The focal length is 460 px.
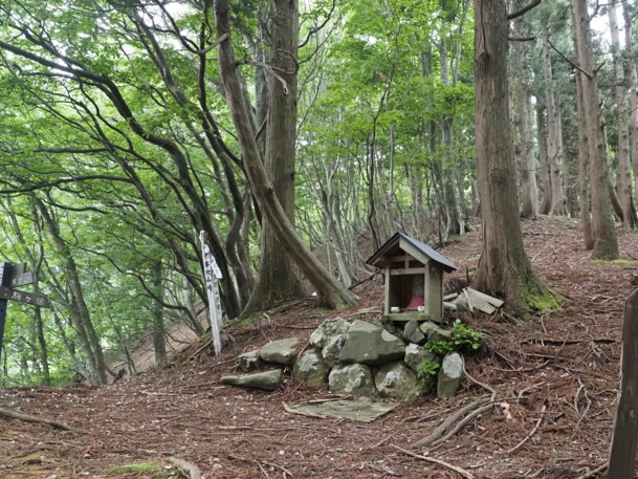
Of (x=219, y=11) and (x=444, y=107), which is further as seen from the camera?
(x=444, y=107)

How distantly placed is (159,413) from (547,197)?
1752cm

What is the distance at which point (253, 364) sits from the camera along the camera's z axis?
244 inches

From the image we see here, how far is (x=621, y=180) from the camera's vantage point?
13.0 m

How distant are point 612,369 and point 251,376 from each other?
4.00 meters

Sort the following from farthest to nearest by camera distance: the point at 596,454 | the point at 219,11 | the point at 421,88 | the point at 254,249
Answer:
1. the point at 254,249
2. the point at 421,88
3. the point at 219,11
4. the point at 596,454

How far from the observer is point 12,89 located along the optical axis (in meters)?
8.72

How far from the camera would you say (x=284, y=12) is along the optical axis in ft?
25.0

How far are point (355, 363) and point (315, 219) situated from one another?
49.9 ft

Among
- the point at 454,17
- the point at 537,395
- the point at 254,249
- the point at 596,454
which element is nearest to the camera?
the point at 596,454

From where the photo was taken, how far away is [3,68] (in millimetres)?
9781

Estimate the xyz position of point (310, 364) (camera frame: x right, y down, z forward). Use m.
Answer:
(-0.10, 1.57, 5.80)

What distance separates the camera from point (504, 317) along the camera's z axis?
5466 millimetres

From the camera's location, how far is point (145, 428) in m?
4.30

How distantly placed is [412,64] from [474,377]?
915 centimetres

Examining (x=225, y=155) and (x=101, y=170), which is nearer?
(x=225, y=155)

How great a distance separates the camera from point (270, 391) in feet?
18.8

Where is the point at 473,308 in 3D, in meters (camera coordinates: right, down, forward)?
(1.90, 0.85, 5.59)

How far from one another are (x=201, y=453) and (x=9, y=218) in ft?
47.8

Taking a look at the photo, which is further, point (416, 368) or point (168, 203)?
point (168, 203)

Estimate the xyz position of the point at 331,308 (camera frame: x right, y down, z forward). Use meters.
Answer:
(0.20, 1.09, 7.27)

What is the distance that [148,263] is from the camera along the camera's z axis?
43.1 feet

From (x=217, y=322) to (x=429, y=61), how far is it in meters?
10.5
